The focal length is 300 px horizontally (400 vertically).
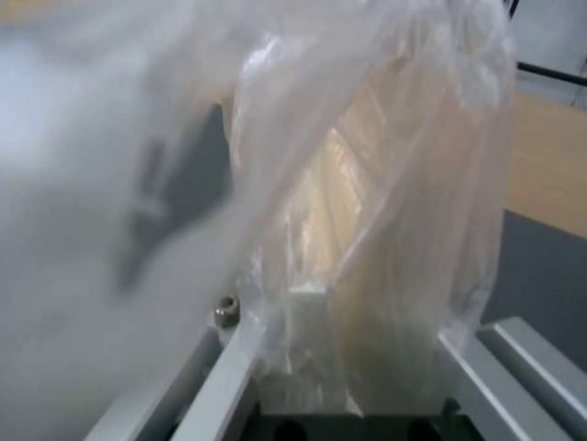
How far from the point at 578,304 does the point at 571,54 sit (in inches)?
110.06

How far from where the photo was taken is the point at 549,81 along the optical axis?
7.255 feet

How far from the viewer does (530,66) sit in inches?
87.31

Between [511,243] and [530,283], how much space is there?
0.030 meters

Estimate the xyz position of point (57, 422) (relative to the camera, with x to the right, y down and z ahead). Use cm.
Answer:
(-10.4, 6.7, 12.9)

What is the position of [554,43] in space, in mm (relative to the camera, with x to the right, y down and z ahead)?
(1895, -962, 2135)

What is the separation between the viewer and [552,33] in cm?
211.5

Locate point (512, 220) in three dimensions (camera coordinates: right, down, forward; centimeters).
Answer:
(19.1, 0.1, 25.7)

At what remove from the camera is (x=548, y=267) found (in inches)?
9.07

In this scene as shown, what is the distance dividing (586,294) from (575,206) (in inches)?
4.03

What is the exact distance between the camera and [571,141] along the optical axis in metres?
0.367

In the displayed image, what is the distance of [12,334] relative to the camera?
147mm

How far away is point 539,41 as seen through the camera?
7.095 ft

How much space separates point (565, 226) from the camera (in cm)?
26.5

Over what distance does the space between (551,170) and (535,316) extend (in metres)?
0.186

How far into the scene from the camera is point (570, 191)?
30.0 centimetres

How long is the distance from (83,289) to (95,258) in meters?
0.015
